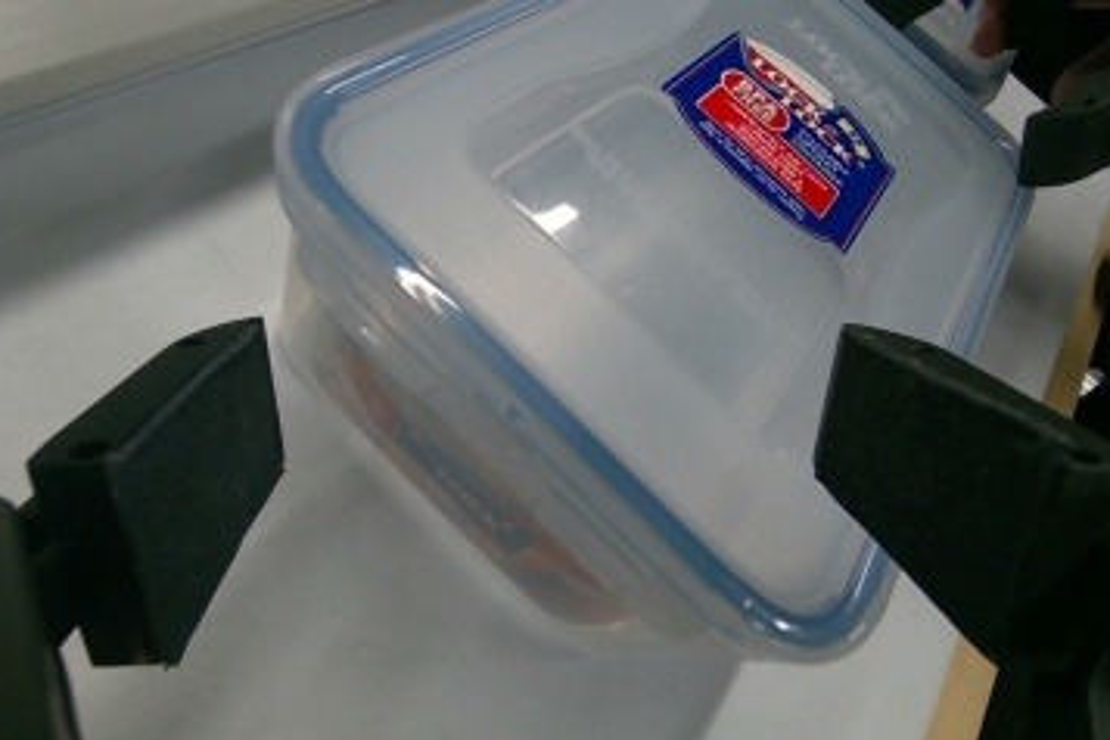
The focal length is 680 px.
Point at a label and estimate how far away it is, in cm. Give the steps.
Position in the image: (822, 147)
Edges: (702, 60), (869, 213)
Size in the image = √((869 - 702)² + (213 - 60)²) = 226 px
True size ≈ 5.5 cm
Distance = focal length × true size / size in the image = 680 × 5.5 / 226 = 16.5 cm
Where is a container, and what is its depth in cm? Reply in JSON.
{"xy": [940, 32], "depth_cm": 23.7}
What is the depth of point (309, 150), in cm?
10.7
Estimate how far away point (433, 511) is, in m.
0.155
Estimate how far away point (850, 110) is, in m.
0.179
